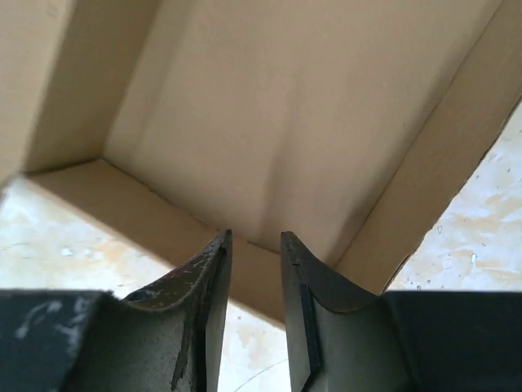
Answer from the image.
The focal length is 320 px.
You're trying to reach the brown cardboard box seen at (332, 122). Move left or right?
(1) left
(2) right
2

Need depth of the brown cardboard box from the camera.
(1) 136 mm
(2) 290 mm
(3) 198 mm
3

